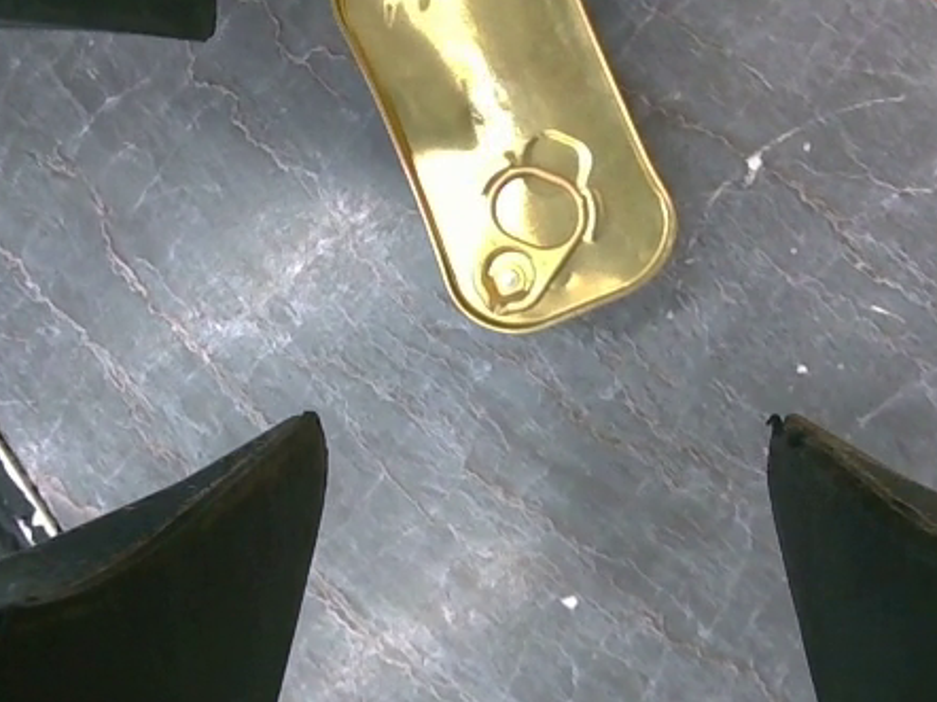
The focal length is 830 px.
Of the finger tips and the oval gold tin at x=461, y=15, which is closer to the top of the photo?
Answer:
the oval gold tin at x=461, y=15
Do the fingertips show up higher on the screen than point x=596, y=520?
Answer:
yes
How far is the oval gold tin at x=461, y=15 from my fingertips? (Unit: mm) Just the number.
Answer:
102
